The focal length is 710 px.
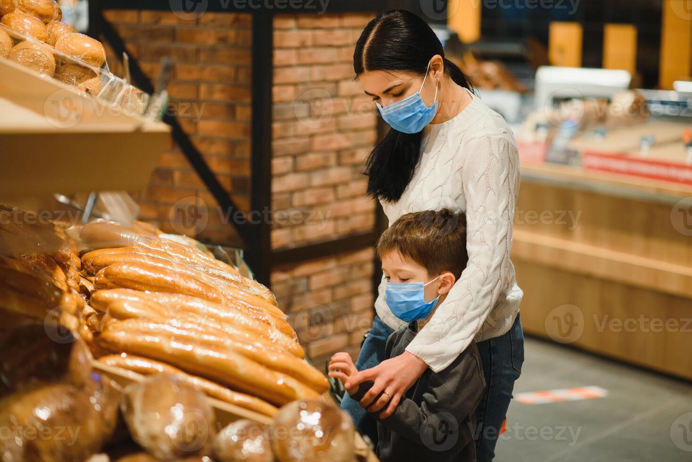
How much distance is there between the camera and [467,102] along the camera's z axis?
1.87 metres

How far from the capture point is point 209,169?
372 centimetres

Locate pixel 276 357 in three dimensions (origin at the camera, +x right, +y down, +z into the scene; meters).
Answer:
(-0.13, 0.24, 1.34)

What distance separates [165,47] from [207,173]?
0.70 meters

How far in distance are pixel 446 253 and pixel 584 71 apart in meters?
4.86

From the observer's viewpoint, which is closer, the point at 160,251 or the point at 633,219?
the point at 160,251

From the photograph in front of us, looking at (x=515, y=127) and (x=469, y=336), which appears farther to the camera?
(x=515, y=127)

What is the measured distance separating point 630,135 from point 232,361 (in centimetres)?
428

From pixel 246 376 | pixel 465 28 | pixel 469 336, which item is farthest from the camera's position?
pixel 465 28

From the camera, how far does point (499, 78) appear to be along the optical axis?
655cm

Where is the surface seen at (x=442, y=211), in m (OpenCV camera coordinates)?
(0.25, -0.05, 1.80)

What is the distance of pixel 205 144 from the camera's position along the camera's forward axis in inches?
147

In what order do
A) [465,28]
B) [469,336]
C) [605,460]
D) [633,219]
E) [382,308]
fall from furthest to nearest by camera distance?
[465,28]
[633,219]
[605,460]
[382,308]
[469,336]

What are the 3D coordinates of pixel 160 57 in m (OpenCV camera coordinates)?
(-0.99, -0.92, 3.77)

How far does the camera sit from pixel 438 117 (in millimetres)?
1886

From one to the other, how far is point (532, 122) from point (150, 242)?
4193 millimetres

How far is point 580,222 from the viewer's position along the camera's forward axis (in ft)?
15.6

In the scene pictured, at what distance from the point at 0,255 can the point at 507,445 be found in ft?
9.83

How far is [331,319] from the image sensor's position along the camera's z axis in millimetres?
4012

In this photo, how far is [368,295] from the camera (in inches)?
166

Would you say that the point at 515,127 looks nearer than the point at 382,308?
No

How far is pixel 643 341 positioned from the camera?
453cm

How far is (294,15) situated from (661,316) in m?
2.89
